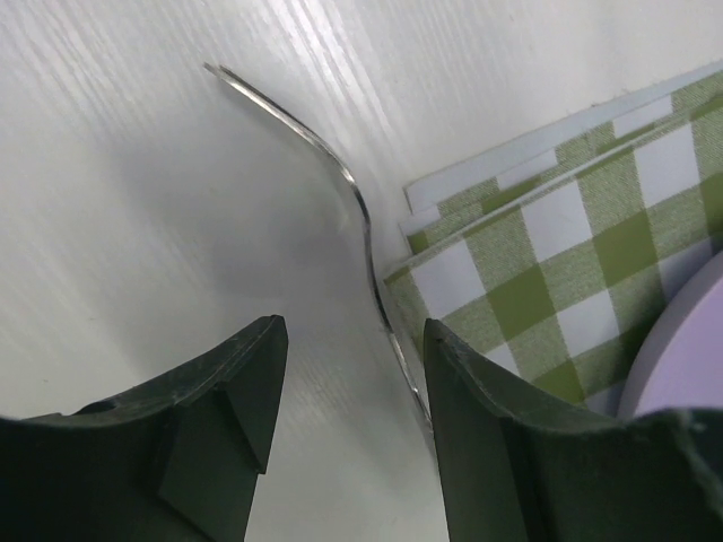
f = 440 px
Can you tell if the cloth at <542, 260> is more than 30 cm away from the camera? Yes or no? no
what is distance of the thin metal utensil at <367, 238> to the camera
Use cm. around 16.1 cm
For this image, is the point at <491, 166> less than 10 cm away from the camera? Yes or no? no
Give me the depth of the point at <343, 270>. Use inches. around 6.4 in
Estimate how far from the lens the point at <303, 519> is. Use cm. around 20.0 cm
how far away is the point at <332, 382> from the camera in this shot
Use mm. around 178 mm
